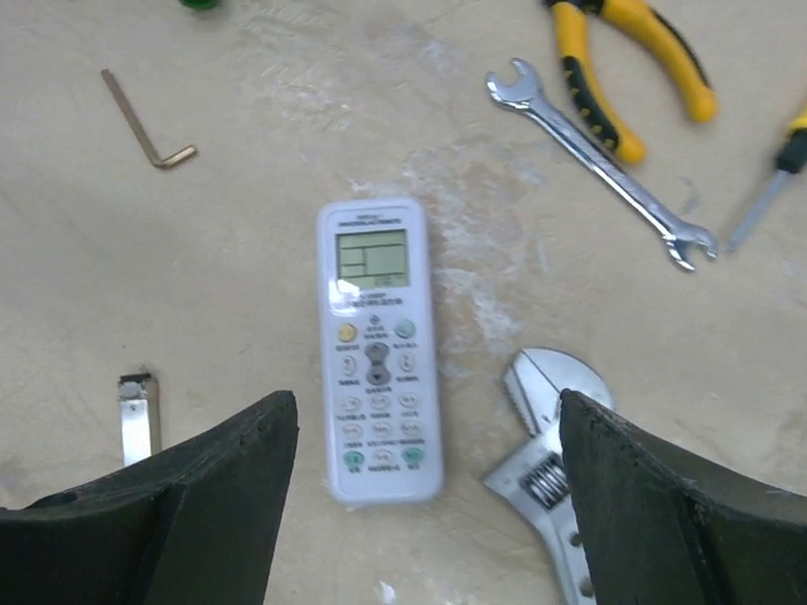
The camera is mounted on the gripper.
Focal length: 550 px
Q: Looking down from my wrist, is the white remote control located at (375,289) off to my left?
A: Yes.
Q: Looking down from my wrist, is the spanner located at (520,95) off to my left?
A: No.
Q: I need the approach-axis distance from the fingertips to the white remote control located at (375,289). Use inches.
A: 3 in.
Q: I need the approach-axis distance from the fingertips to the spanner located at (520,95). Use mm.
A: 171 mm.
